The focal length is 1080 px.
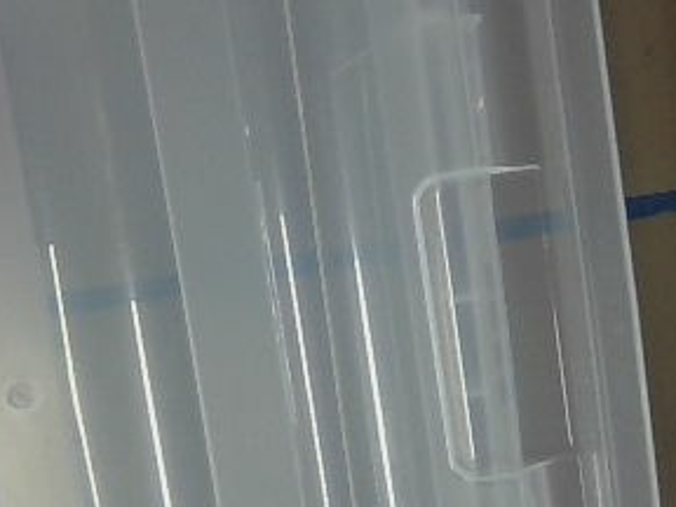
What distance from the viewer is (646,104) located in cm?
47.9

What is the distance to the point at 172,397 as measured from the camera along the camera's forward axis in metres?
0.433

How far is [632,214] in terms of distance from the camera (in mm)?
483

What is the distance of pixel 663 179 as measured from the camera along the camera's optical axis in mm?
482

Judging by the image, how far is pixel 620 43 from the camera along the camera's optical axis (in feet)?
1.565

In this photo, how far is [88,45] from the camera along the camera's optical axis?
42.1 cm

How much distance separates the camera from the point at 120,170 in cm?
42.5

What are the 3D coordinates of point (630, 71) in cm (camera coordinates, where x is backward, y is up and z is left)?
(-47.8, 7.9, -12.8)

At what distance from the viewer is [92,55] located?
421 mm

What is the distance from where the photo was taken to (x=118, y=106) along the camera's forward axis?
42.3 centimetres
